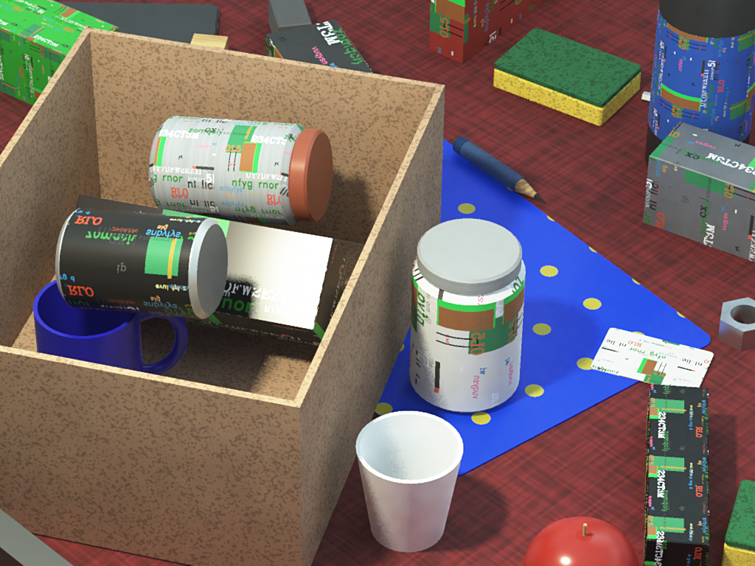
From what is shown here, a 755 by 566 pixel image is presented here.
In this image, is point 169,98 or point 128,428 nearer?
point 128,428

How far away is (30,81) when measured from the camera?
2306mm

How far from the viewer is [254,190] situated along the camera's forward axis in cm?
199.5

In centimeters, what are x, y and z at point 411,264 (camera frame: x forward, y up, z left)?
(204.2, 1.4, -2.6)

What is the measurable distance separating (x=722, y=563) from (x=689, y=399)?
14.4 cm

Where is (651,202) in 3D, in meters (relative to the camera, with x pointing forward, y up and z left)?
(2.179, 0.068, -0.229)

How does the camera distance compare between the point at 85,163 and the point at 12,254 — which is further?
the point at 85,163

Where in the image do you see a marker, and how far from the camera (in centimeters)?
(493, 166), 223.2 centimeters

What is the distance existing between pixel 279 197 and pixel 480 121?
0.368 m

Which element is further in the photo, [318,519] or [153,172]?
[153,172]

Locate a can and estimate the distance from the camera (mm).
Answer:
[141, 263], 1879 mm

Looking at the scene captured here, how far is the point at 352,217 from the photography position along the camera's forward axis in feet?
7.049

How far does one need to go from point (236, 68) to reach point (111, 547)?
425 millimetres

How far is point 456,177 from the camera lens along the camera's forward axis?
224.2cm

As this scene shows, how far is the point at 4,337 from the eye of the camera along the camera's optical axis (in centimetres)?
203.2

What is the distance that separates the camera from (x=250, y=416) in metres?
1.764

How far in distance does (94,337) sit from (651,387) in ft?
1.379

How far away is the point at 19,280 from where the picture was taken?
2.044 meters

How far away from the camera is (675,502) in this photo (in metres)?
1.871
